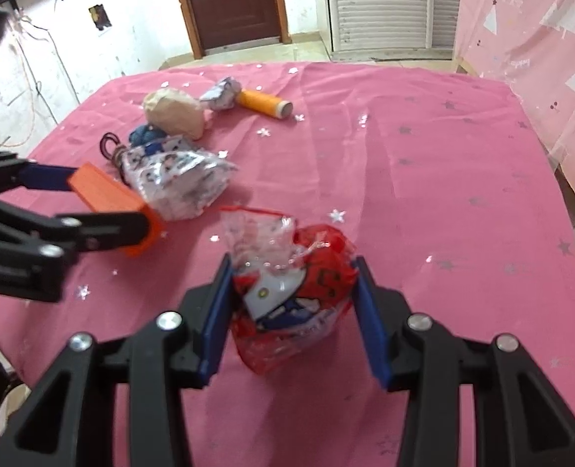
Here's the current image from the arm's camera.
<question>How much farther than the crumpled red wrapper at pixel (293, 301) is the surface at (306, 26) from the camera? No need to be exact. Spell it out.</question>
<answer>two hundred twelve centimetres</answer>
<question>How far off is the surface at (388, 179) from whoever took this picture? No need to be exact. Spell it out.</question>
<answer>nineteen centimetres</answer>
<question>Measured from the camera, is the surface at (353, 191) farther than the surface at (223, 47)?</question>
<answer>no</answer>
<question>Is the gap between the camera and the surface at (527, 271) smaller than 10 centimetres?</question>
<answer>no</answer>
